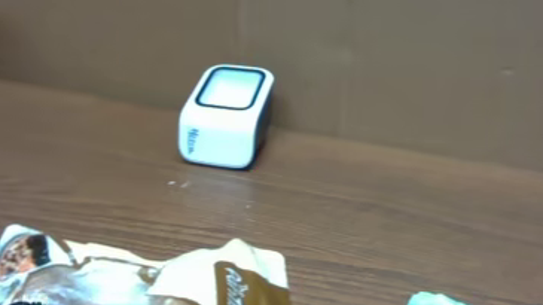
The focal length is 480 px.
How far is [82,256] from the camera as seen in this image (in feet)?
1.23

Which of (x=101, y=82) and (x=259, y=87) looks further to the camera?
(x=101, y=82)

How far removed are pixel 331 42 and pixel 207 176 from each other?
237 millimetres

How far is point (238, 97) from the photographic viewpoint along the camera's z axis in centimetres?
57.2

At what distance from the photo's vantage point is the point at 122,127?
0.67 metres

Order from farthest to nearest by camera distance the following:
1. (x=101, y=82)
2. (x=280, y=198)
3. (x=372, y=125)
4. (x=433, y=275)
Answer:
1. (x=101, y=82)
2. (x=372, y=125)
3. (x=280, y=198)
4. (x=433, y=275)

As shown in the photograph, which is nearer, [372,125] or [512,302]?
[512,302]

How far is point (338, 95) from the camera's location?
645 millimetres

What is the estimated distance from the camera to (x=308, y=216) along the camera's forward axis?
1.555ft

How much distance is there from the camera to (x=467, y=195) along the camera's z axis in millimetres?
518

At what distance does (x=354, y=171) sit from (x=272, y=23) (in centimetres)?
23.0

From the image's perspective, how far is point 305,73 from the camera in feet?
2.13

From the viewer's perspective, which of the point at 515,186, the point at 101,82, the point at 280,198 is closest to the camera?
the point at 280,198

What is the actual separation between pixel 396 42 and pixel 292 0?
143 millimetres

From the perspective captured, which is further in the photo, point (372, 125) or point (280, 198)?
point (372, 125)

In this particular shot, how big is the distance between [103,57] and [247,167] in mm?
359

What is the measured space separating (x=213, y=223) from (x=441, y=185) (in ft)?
0.85

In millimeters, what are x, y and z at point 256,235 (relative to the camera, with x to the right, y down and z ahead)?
(-13, 76, 441)

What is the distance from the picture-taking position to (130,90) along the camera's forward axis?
77.6 centimetres

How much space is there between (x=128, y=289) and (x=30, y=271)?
69mm

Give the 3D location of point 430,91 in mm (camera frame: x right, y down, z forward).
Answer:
(199, -76, 596)

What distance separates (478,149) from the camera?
1.969 feet

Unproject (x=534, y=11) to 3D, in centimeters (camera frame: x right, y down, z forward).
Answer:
(28.9, -15.5, 51.9)
